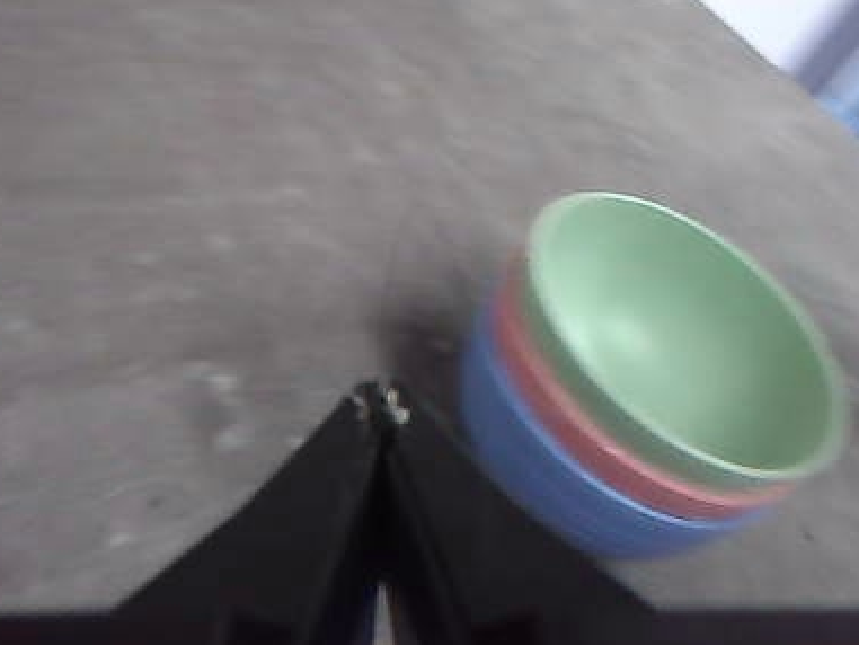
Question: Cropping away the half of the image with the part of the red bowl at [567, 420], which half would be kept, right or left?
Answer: Left

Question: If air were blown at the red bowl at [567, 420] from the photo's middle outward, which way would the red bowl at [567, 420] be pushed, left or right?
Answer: Right

